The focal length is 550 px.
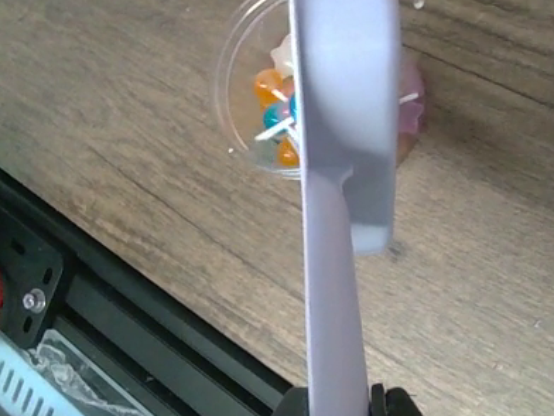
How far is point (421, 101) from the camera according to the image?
0.851 feet

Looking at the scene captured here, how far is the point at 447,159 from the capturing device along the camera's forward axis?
9.97 inches

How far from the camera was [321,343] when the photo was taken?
0.300 ft

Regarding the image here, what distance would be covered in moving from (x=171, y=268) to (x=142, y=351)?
0.054 metres

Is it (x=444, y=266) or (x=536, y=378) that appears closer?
(x=536, y=378)

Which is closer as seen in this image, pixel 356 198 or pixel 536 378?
pixel 356 198

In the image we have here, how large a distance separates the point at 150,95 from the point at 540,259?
244mm

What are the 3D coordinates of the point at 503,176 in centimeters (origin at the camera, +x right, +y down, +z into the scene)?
(10.2, -1.4, 23.9)

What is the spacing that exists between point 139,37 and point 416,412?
0.328m

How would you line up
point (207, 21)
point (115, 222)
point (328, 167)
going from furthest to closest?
point (115, 222) → point (207, 21) → point (328, 167)

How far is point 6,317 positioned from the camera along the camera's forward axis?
37.8cm

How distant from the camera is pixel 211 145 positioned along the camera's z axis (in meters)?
0.323

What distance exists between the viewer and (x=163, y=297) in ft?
1.084

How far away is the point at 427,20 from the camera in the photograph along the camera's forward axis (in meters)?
0.265

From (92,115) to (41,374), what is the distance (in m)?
0.170

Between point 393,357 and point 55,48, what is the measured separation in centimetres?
30.7

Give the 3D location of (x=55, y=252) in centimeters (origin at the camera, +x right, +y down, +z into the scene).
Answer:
(-13.8, 2.8, 36.1)

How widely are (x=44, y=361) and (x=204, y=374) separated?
0.397 feet

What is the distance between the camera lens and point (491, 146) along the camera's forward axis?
9.59 inches

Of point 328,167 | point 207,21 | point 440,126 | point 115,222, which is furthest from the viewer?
point 115,222

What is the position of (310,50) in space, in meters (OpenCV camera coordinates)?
(0.008, -0.035, 0.123)

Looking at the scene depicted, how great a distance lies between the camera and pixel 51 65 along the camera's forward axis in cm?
39.6

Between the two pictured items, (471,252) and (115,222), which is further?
(115,222)
